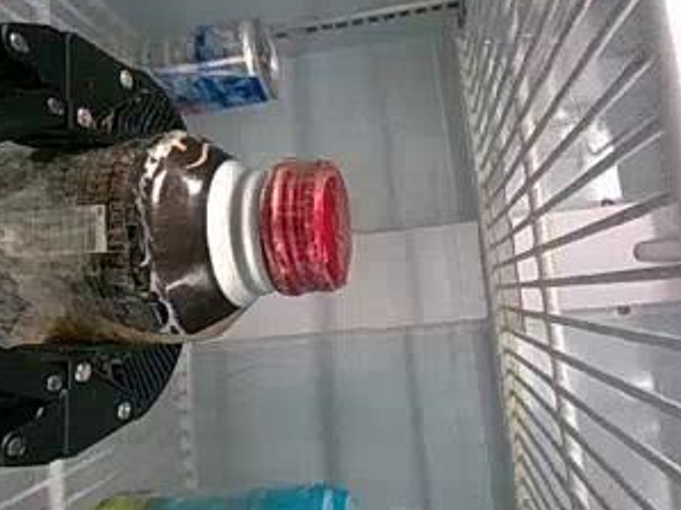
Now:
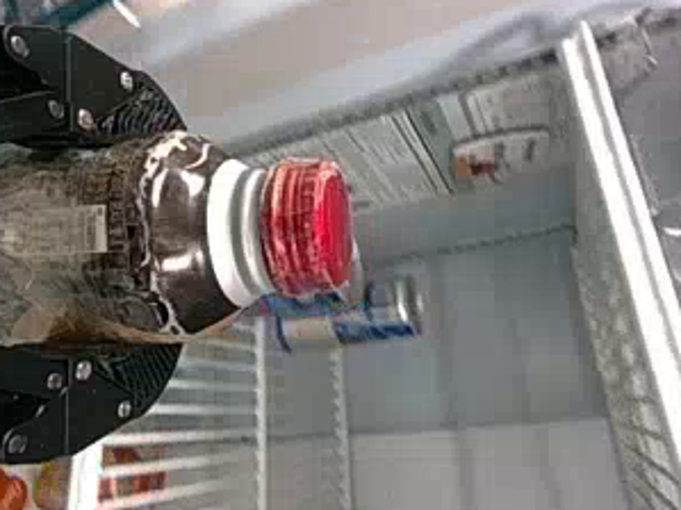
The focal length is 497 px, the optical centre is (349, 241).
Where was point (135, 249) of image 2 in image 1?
moved
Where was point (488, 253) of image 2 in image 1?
[363, 41]
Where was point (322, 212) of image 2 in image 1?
moved
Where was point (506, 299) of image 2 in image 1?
[380, 96]
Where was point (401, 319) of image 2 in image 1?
[247, 70]
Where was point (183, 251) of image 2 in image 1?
moved
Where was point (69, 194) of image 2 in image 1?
moved
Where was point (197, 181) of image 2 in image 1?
moved
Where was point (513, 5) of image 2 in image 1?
out of view
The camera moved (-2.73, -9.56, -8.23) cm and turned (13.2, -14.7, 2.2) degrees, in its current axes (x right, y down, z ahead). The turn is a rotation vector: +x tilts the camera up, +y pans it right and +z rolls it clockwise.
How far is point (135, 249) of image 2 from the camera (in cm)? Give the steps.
Same point in image 1: it moved, so can't triangulate
Depth by eye: about 12.5 cm
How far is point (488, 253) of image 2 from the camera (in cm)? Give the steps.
Same point in image 1: (363, 41)
Lens distortion: small
Corrected for the turn = (363, 41) rotated by (-13.2, 14.7, -2.2) degrees = (484, 158)
Parallax in y = 158 - 253 = -95 px
Pixels from centre = 158 - 241 = -83 px
Depth = (focal length * move down - pixels from centre * move ahead) / parallax = (497 * (-9.56) - (-83) * (-8.23)) / (-95) = (-4751.32 - 683.09) / (-95) = -5434.41 / (-95) = 57.2 cm
